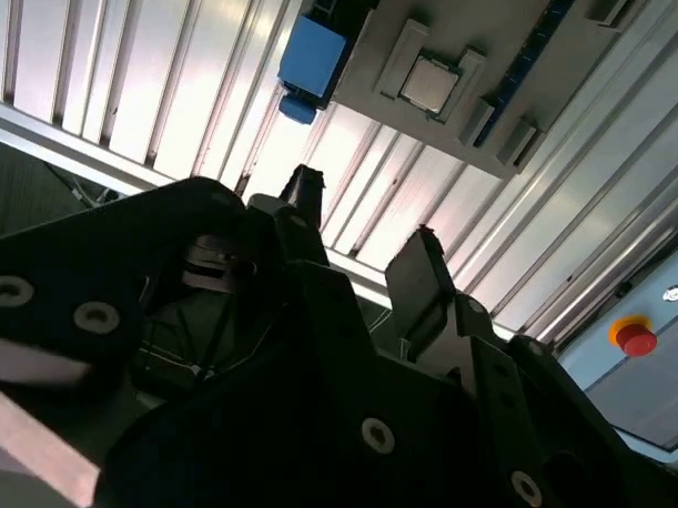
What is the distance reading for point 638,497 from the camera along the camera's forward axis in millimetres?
81

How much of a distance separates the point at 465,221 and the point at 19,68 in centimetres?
39.0

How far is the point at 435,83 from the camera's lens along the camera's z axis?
12.52 inches

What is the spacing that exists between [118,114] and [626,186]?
0.432 metres

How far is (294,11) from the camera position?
31.2cm

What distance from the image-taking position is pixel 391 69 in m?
0.316

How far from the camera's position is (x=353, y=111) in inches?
13.73

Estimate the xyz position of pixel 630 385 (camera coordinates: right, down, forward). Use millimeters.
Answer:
(300, 135, 452)

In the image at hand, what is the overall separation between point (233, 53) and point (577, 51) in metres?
0.252

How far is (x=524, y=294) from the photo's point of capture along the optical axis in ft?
1.436

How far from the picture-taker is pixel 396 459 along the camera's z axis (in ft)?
0.204

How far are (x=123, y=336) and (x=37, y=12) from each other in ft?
1.224

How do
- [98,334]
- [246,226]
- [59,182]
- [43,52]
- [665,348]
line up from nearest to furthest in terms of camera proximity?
[98,334], [246,226], [43,52], [665,348], [59,182]

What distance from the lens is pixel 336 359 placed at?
0.074 meters

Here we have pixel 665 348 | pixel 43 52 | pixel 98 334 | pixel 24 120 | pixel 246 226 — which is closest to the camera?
pixel 98 334

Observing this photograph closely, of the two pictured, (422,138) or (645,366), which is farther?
(645,366)

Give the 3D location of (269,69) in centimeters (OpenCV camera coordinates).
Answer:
(-5.4, -14.2, 33.5)

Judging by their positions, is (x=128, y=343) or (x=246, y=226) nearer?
(x=128, y=343)

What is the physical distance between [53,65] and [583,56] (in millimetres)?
403

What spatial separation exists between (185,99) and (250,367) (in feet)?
1.078

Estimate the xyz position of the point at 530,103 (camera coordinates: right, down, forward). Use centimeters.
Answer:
(14.6, -11.4, 33.2)

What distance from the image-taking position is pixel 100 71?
34.1cm

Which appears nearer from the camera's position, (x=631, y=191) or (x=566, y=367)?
(x=631, y=191)
